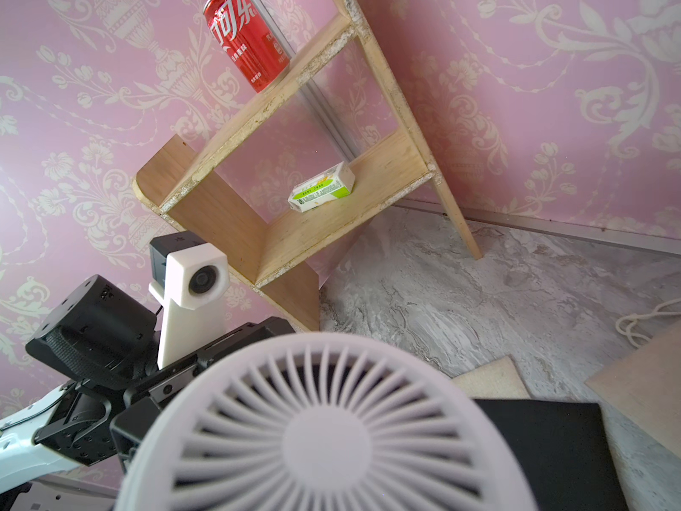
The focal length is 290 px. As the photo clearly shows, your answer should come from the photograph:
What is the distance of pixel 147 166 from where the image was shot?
456mm

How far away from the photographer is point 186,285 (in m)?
0.170

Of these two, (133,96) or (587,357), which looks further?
(133,96)

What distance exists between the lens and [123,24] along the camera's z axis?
493mm

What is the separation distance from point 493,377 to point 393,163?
34.8 cm

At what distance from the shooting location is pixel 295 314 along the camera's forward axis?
2.112 ft

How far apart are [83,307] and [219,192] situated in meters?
0.431

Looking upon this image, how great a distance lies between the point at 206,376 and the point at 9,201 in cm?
70.6

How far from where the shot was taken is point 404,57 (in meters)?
0.474

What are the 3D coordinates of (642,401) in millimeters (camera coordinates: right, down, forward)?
(286, 130, 299)

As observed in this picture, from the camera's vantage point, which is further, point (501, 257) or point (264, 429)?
point (501, 257)

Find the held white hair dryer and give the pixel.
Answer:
[325,425]

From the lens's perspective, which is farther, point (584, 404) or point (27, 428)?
point (584, 404)

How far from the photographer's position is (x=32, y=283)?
51.3 centimetres

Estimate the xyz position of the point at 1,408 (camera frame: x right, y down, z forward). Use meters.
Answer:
(-0.692, 0.291, 0.535)

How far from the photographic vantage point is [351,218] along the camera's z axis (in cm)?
49.0

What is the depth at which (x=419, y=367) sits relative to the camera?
0.236 feet

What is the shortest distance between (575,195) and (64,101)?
0.880 m
